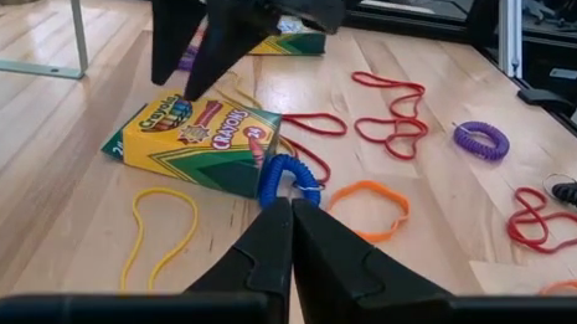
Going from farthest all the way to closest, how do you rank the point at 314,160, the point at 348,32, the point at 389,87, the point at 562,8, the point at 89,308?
the point at 562,8
the point at 348,32
the point at 389,87
the point at 314,160
the point at 89,308

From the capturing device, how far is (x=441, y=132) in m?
0.39

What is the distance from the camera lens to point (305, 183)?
27.1 cm

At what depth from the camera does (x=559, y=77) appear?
0.66 metres

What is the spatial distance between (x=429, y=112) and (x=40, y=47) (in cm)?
40.5

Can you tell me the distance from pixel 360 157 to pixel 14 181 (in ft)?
0.82

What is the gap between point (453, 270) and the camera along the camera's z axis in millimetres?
252

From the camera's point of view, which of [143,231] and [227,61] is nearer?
[143,231]

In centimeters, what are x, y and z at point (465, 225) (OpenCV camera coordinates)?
(12.1, 4.3, 28.7)

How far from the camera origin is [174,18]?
0.926 ft

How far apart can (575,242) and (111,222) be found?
30.8 cm

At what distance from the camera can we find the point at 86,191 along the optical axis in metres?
0.25

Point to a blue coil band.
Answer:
(283,176)

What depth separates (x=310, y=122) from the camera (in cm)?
36.2

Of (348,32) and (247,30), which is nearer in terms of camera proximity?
(247,30)

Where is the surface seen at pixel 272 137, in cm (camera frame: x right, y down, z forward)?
(-1.2, -1.7, 27.4)

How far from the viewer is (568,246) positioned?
0.29 metres

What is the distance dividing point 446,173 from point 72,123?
11.77 inches
